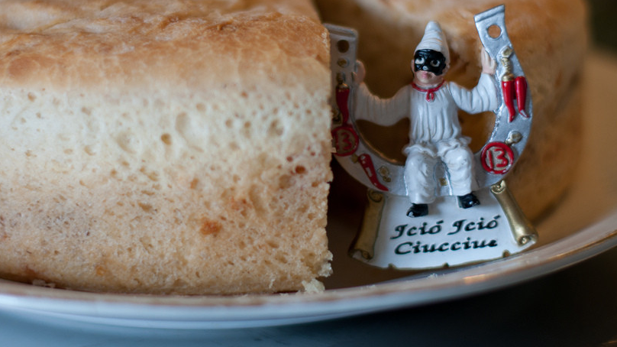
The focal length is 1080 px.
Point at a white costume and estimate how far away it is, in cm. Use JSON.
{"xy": [431, 126], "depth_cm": 26.8}
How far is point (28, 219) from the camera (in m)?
0.272
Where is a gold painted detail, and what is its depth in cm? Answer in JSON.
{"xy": [369, 226], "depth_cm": 27.5}
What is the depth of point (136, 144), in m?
0.261
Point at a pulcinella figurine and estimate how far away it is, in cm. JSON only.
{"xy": [435, 153], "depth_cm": 26.9}
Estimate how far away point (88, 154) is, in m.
0.262
